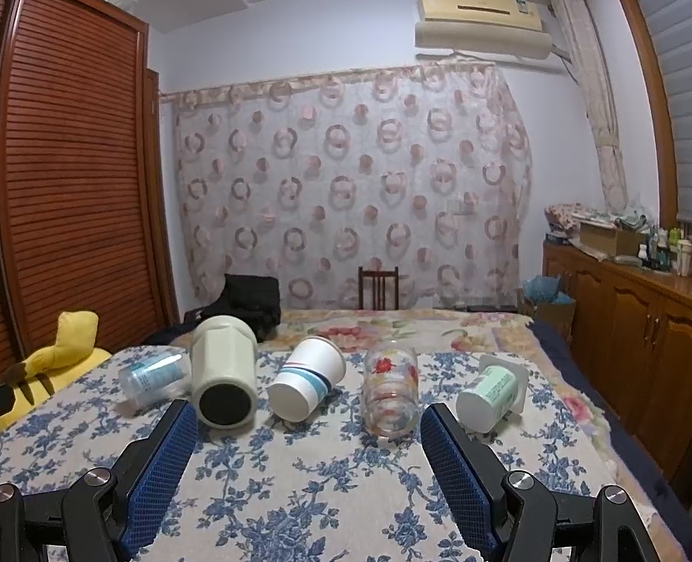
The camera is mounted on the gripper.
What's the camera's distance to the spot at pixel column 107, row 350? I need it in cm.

about 101.4 centimetres

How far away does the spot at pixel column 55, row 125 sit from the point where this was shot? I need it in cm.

about 75.4 centimetres

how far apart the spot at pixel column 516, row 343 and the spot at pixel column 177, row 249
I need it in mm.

about 2134 millimetres

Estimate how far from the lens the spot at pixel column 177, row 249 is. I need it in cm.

about 228.3 centimetres

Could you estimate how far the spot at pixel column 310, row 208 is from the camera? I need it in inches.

about 84.9 inches

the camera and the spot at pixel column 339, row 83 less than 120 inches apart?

yes

